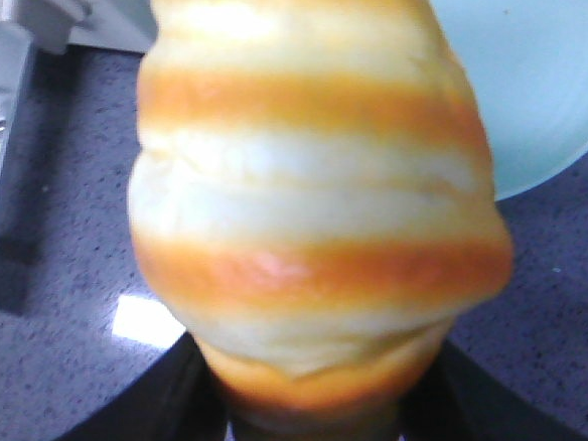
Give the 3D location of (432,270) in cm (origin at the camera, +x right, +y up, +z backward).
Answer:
(1.9, -0.7, -6.9)

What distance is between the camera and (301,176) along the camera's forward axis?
6.4 cm

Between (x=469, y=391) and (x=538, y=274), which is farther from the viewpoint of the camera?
(x=538, y=274)

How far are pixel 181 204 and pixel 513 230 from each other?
21.4cm

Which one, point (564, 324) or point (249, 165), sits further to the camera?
point (564, 324)

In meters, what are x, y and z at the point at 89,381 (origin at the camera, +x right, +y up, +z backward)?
(-0.110, -0.086, -0.270)

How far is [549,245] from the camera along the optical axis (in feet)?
0.785

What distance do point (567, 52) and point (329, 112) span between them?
224 millimetres

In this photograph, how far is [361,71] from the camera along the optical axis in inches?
2.64

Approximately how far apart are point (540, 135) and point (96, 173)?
23.4 centimetres

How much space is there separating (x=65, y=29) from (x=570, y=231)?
24.9cm

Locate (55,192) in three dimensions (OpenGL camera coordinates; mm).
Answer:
(-136, 16, -286)

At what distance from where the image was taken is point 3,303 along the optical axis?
0.931 ft

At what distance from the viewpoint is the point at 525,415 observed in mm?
71

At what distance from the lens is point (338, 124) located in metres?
0.066

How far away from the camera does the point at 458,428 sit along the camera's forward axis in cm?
7.1

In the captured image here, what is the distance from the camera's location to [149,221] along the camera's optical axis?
0.227ft

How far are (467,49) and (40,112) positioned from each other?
0.792 ft

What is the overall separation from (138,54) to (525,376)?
0.265m

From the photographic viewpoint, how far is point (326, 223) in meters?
0.064
